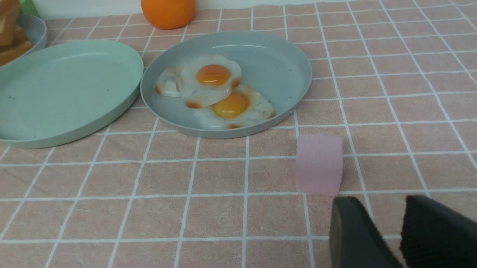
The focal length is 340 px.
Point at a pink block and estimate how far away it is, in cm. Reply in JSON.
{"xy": [319, 163], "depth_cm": 25.6}
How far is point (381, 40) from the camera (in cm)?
42.6
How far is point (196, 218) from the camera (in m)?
0.266
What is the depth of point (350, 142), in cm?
30.8
